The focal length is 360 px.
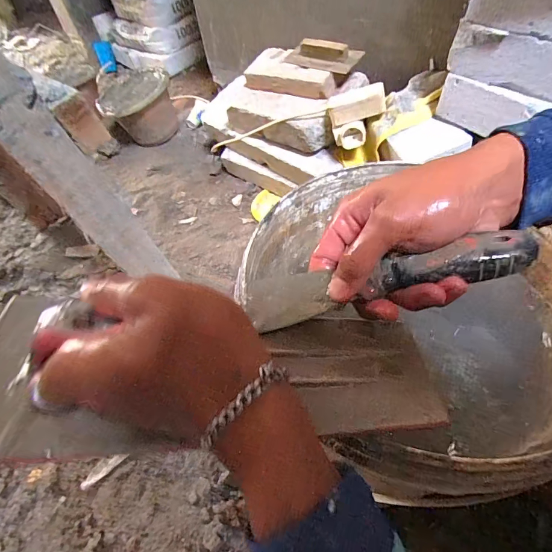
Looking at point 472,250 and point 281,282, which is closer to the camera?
point 472,250

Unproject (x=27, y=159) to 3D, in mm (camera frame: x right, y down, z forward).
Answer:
(-269, -126, 385)

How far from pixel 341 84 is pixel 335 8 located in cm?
16.2

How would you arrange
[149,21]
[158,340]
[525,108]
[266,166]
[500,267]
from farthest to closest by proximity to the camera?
[149,21]
[266,166]
[525,108]
[500,267]
[158,340]

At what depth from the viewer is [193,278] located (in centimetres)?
81.6

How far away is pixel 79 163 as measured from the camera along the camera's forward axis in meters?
0.419

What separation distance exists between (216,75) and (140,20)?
57.3cm

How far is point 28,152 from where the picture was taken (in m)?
0.383

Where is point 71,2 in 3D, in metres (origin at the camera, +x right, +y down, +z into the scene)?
(-0.830, -1.109, 1.445)

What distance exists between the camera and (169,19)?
1.394m

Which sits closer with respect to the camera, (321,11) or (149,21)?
(321,11)

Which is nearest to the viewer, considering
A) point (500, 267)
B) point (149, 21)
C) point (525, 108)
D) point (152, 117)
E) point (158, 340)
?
point (158, 340)

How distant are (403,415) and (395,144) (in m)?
0.574

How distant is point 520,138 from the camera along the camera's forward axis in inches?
8.87

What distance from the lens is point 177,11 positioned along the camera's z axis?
1.375m

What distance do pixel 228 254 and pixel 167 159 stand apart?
1.613ft

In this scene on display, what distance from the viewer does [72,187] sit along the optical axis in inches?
16.62

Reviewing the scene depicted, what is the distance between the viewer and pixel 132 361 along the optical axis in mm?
154

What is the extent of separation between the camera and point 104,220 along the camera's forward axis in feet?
1.528

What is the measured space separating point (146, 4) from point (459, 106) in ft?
4.265

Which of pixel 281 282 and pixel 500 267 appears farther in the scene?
pixel 281 282

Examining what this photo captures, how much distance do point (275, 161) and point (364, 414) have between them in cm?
75.2

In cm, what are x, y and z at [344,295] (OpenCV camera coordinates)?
(4.7, 1.4, 24.7)
